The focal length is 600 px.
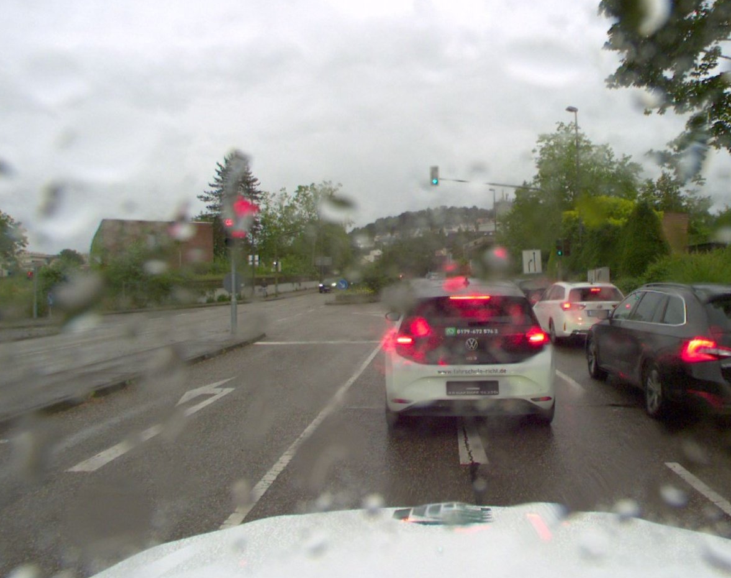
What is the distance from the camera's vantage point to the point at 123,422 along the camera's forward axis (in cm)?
706

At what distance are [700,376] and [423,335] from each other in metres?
2.64

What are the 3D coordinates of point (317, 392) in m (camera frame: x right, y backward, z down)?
(-0.60, -8.43, 1.40)

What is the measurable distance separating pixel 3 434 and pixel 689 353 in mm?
6940

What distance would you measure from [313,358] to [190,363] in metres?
2.24

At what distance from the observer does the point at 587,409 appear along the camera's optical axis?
5.73 metres

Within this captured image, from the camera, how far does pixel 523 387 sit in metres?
5.73

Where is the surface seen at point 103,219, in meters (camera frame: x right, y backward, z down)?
(-31.30, -77.62, -8.35)

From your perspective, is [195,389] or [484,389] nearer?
[484,389]

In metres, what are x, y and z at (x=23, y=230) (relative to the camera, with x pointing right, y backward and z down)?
(-41.14, -78.94, -7.18)

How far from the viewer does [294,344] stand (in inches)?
594

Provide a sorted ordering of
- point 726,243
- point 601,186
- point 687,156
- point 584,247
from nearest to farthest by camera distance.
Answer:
point 687,156 < point 726,243 < point 584,247 < point 601,186

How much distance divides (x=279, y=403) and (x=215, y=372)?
3188 millimetres

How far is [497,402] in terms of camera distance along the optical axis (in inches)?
225

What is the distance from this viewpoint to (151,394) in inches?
346

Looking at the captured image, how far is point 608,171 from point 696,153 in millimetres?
41996

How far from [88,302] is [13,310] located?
3921 millimetres

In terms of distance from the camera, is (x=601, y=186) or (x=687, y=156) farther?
(x=601, y=186)

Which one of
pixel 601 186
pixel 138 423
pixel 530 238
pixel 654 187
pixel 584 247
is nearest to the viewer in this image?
pixel 138 423

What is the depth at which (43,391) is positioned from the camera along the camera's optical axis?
27.8ft

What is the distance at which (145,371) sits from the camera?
1018 centimetres

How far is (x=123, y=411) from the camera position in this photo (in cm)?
767
